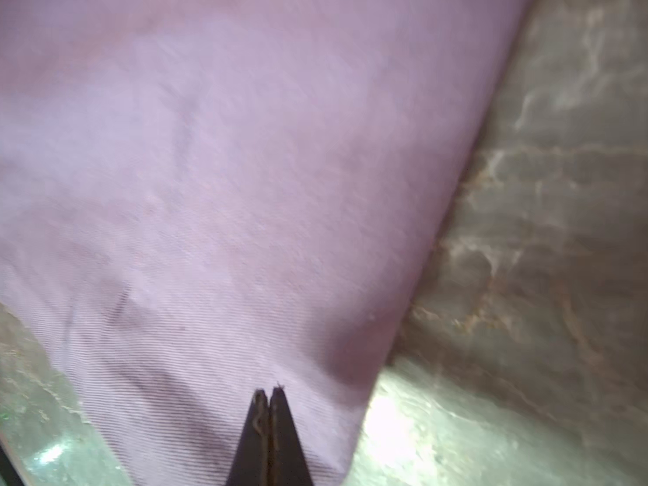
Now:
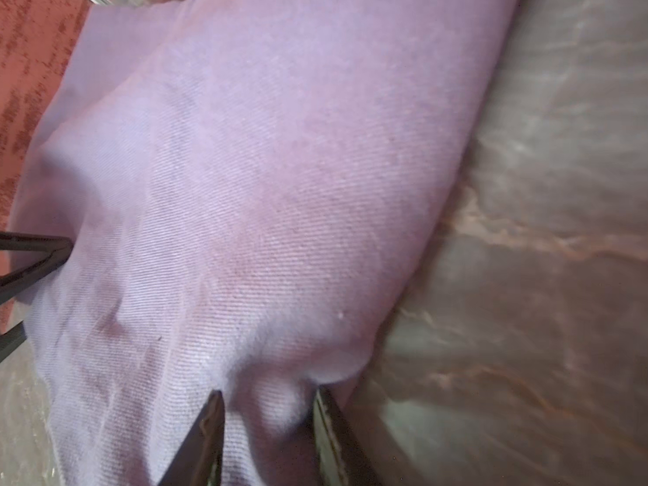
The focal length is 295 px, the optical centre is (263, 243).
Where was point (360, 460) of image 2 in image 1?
on the gripper
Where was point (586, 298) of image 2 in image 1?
out of view
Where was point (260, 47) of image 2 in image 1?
out of view
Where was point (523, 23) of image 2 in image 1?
out of view
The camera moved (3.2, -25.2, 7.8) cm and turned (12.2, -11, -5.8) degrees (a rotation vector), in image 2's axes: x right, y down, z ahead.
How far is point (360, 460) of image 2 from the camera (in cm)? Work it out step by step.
Same point in image 1: it moves with the camera, so can't triangulate
Depth ≈ 6.7 cm
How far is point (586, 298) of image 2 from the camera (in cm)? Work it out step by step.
Same point in image 1: out of view, so can't triangulate
Depth ≈ 6.7 cm
